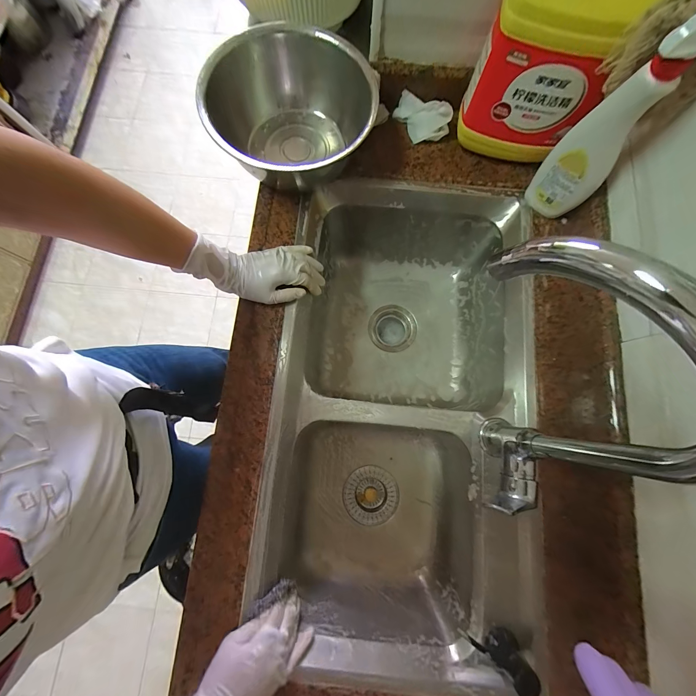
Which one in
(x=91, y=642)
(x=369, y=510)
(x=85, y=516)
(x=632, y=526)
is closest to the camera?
(x=85, y=516)

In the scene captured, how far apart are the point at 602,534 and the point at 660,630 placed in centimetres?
9.1

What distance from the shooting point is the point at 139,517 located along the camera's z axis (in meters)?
0.35

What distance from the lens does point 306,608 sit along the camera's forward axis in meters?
0.46

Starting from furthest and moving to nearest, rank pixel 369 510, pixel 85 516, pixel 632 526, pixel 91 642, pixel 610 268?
pixel 91 642 → pixel 369 510 → pixel 632 526 → pixel 85 516 → pixel 610 268

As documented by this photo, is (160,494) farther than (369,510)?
No

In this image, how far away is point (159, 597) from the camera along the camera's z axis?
1.11 m

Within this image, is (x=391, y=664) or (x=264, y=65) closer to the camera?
(x=391, y=664)

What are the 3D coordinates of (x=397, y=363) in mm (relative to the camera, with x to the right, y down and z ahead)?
(112, 36, 684)

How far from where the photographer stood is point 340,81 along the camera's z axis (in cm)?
49.4

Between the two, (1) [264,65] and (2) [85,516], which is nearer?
(2) [85,516]

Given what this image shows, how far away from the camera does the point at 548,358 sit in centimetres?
47.1

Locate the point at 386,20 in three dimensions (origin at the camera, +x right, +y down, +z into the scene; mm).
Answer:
(58, -490, 453)

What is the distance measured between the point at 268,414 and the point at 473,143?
57.1 centimetres

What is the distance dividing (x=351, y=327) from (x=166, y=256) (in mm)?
390

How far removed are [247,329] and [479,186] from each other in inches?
18.44

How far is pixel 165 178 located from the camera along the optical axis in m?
1.60

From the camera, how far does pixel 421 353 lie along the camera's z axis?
688 millimetres

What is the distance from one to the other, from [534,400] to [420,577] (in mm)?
380

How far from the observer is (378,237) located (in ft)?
2.12

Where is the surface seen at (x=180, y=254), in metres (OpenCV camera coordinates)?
(-0.213, -0.120, 0.386)

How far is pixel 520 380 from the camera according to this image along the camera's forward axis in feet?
1.54

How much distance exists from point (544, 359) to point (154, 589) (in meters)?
1.50
